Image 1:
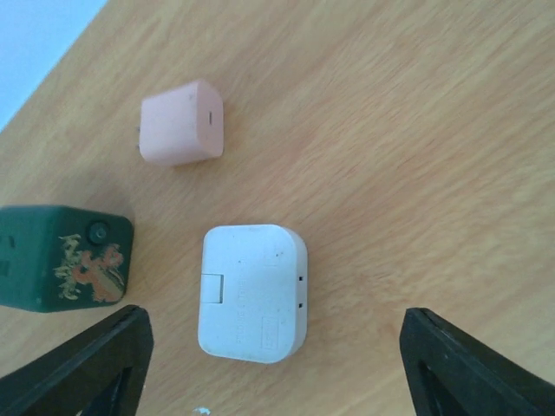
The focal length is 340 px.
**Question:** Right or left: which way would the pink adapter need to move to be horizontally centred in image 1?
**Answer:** right

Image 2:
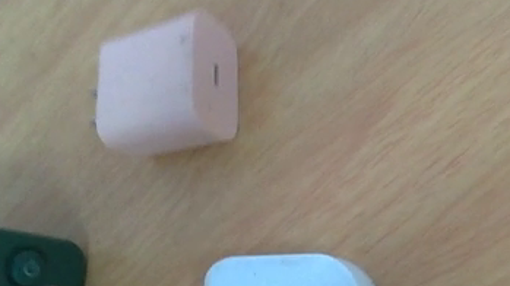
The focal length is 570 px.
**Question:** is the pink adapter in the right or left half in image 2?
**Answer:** left

